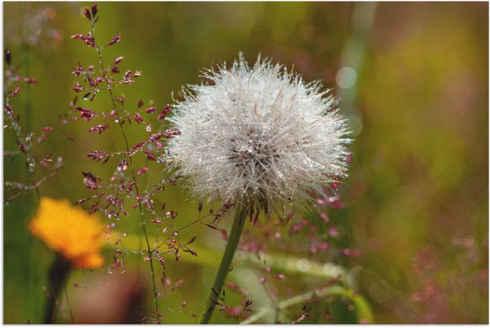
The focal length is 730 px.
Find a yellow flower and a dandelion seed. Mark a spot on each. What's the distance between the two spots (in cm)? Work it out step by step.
Yellow flower: at (69, 232), depth ~ 19.4 cm
Dandelion seed: at (258, 135), depth ~ 16.7 cm
Offset in the image plane ~ 5.5 cm
Depth offset = 19.4 - 16.7 = 2.7 cm
Straight-line distance = sqrt(offset in the image plane**2 + depth offset**2) = sqrt(5.5**2 + 2.7**2) = 6.1 cm
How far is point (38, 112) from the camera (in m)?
0.281
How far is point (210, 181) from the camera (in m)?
0.166
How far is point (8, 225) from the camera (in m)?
0.250
